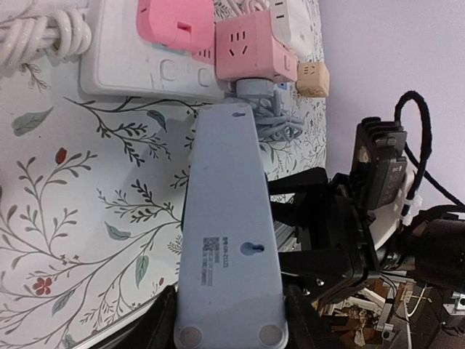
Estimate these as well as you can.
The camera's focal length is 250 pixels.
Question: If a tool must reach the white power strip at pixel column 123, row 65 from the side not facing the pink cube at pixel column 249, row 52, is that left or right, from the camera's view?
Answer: Left.

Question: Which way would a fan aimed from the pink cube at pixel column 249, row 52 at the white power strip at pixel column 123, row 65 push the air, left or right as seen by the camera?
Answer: Left.

